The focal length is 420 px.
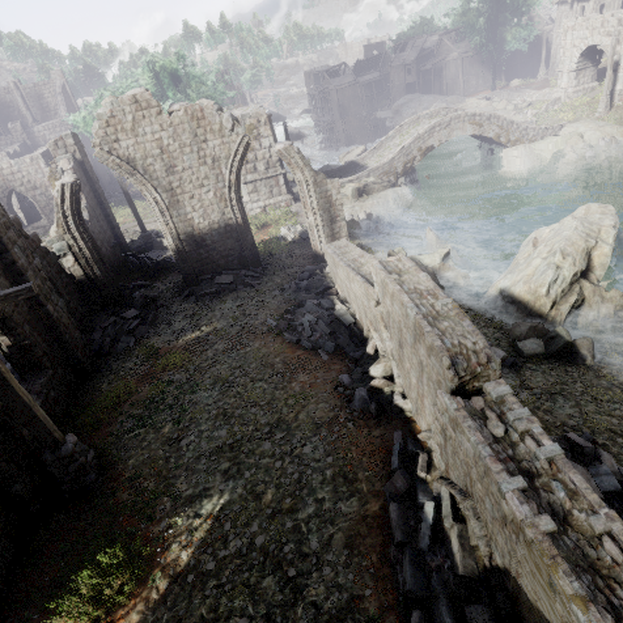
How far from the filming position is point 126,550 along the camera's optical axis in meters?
7.73

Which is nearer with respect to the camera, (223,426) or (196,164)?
(223,426)

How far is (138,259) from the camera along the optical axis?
75.5ft

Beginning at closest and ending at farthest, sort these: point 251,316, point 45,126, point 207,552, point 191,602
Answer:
point 191,602 → point 207,552 → point 251,316 → point 45,126

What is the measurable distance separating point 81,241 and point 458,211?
874 inches

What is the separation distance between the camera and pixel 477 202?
94.2 feet

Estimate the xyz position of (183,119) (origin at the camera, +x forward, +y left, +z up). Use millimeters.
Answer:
(15823, 4584, 7000)

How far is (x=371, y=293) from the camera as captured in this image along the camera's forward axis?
33.4 feet

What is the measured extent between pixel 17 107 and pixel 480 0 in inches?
2316

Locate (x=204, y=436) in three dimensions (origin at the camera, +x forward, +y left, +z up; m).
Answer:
(10.24, 2.51, -3.00)

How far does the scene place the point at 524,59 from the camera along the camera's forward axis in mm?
58034

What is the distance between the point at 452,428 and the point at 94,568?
6.53 metres

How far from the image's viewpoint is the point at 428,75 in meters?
71.8

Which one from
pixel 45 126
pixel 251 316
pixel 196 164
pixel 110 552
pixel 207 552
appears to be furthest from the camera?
pixel 45 126

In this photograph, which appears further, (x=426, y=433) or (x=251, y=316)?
(x=251, y=316)

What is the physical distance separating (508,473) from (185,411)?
8712mm

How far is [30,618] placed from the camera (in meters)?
7.43

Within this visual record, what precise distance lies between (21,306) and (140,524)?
292 inches

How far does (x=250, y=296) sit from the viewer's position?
55.9 feet

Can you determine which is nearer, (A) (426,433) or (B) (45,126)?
(A) (426,433)

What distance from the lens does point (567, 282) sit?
13156 mm

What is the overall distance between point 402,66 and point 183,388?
2911 inches

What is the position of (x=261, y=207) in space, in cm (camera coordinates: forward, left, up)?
(2848, 325, 695)
